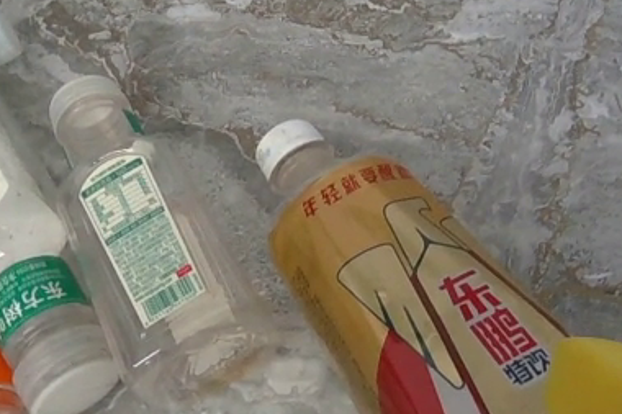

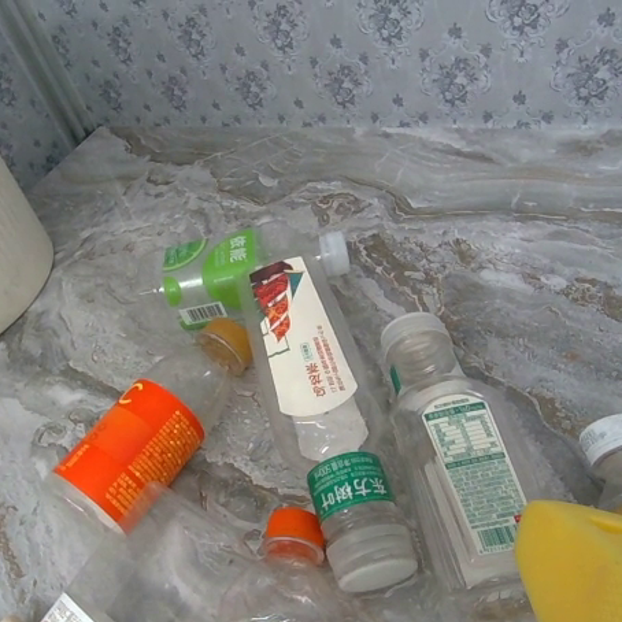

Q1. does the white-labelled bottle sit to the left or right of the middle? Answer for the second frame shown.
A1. Right

